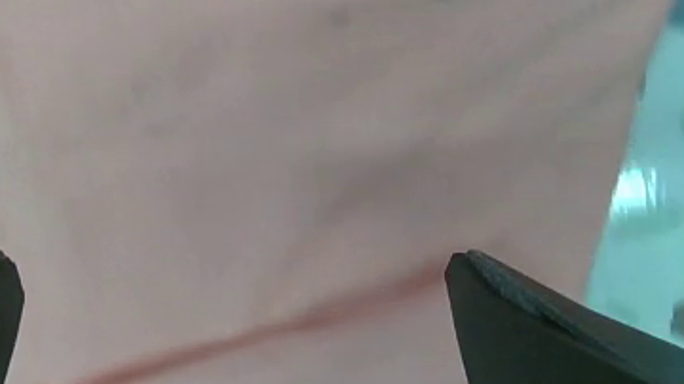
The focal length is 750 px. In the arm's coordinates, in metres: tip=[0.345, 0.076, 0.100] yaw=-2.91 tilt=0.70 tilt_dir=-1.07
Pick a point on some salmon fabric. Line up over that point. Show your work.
Salmon fabric: pixel (232, 16)
Where the gripper would land: (297, 176)
Offset right in the picture ≈ -0.020 m
Offset up in the picture ≈ 0.050 m
Picture right, in the arm's axes = (cos(yaw), sin(yaw)) = (cos(-2.91), sin(-2.91)) = (-0.973, -0.230)
Picture up, in the arm's axes = (-sin(yaw), cos(yaw)) = (0.230, -0.973)
Move = offset right × picture right + offset up × picture up = -0.020 × (-0.973, -0.230) + 0.050 × (0.230, -0.973) = (0.031, -0.044) m
Target = tip + move = (0.345, 0.076) + (0.031, -0.044) = (0.376, 0.032) m
Length of the move = √(0.031² + (-0.044)²) = 0.054 m
Lined up already (within 0.02 m)? 0.054 ≥ 0.02, so no
